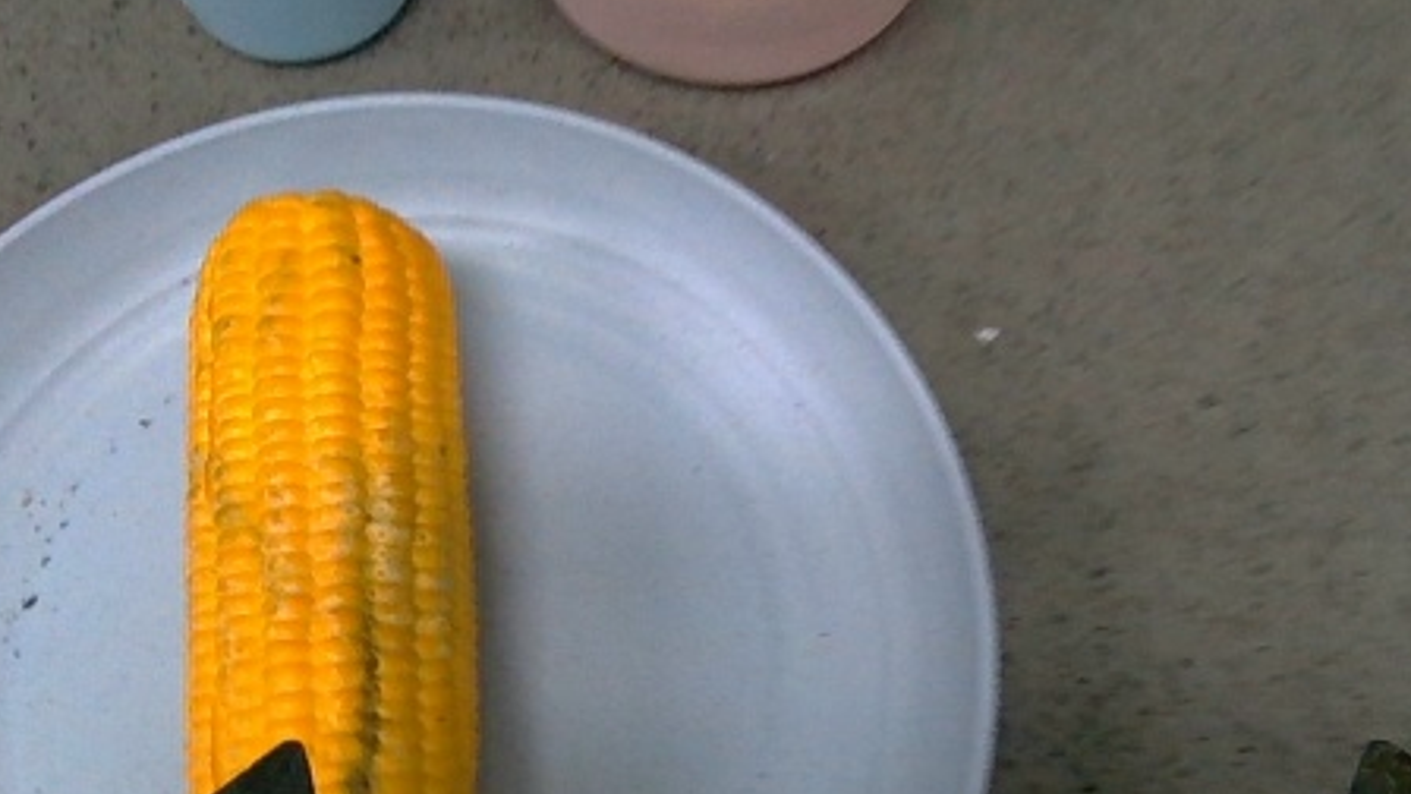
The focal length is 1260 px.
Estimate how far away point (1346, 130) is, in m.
0.28
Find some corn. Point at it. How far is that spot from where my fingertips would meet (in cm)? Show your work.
Where the fingertips would meet: at (805, 776), depth ≈ 10.0 cm
Corn: at (332, 543), depth ≈ 19.8 cm
Ahead = object depth - fingertip depth = 19.8 - 10.0 = 9.8 cm
Right of the fingertips ≈ -6.7 cm
Down from the fingertips ≈ -1.5 cm
Distance = sqrt(ahead^2 + right^2 + down^2) = sqrt(9.8^2 + (-6.7)^2 + (-1.5)^2) = 12.0 cm
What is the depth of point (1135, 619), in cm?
24.4
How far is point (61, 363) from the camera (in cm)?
25.4
